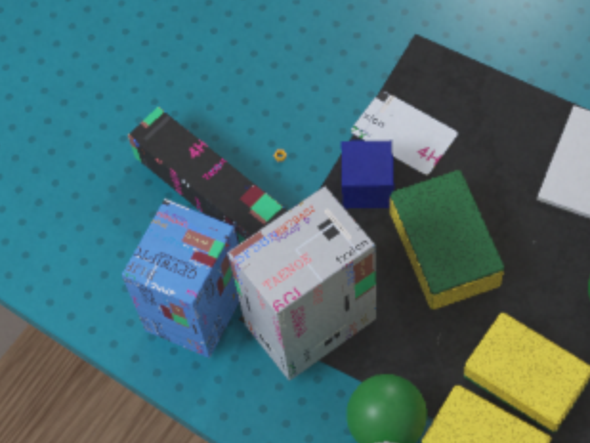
more remote of pixel 264,274 and pixel 146,155: pixel 146,155
3D distance between pixel 146,155 and the box at 184,277: 0.193 metres
the box at 184,277 range from camera: 1.121 metres
depth reading for pixel 314,350: 1.184 metres
pixel 333,344 camera depth: 1.204 metres
closer to viewer pixel 350,270 vs pixel 407,115: pixel 350,270
pixel 463,421 depth value: 1.142 metres
direct distance pixel 463,421–pixel 407,115: 0.316 metres
